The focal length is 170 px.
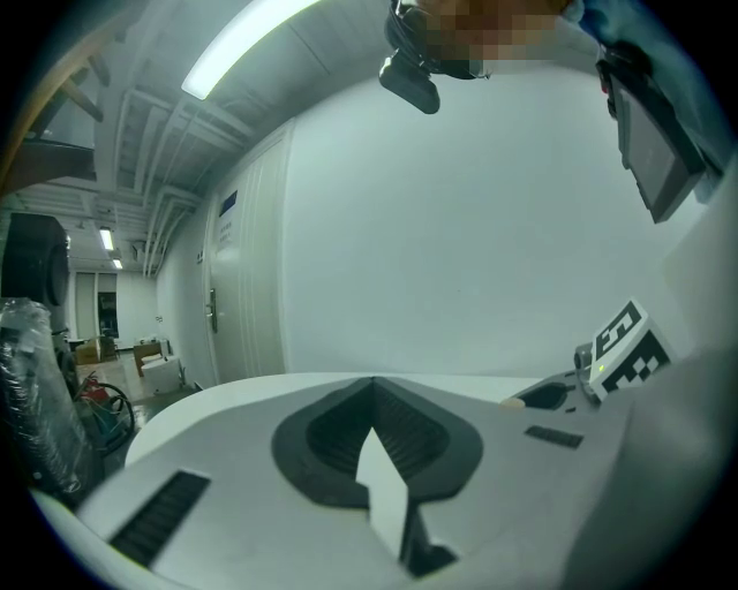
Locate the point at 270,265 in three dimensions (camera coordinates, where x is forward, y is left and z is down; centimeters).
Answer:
(71.4, 44.1, -11.2)

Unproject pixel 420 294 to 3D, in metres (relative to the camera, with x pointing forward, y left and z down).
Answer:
(0.448, -0.137, 0.010)

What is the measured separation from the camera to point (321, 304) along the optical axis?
0.589 metres

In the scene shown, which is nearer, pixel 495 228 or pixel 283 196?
pixel 495 228

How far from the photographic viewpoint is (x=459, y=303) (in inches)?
16.00

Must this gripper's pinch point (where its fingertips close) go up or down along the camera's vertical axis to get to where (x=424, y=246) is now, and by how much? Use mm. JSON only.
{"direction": "up", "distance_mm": 172}

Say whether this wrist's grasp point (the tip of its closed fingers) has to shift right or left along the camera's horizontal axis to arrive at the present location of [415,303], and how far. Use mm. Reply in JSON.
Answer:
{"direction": "right", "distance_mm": 118}

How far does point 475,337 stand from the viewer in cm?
39.0

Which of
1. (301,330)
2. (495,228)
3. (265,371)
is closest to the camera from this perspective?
(495,228)

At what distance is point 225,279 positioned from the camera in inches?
37.48

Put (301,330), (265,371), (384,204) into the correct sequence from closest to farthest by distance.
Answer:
(384,204) → (301,330) → (265,371)

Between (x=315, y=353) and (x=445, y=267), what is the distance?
1.725 feet

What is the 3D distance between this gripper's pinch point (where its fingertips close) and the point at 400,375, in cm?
40.1

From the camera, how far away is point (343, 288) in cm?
55.0

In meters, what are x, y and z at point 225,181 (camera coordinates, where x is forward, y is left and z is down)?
(1.032, 1.166, -0.891)

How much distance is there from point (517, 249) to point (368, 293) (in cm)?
41.5

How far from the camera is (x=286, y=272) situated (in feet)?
2.174

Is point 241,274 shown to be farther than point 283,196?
Yes

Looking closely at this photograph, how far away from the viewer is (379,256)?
49.4cm

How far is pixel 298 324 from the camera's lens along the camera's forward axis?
642mm

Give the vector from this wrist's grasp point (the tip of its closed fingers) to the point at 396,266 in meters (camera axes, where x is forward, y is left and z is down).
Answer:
(0.365, -0.068, -0.120)

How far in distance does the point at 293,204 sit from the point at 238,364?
3.419 feet

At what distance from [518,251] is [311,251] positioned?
62.9 cm

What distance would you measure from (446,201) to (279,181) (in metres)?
0.753

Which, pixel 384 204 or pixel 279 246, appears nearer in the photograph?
pixel 384 204

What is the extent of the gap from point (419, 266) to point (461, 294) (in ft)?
0.429

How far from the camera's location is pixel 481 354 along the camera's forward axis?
0.383 m
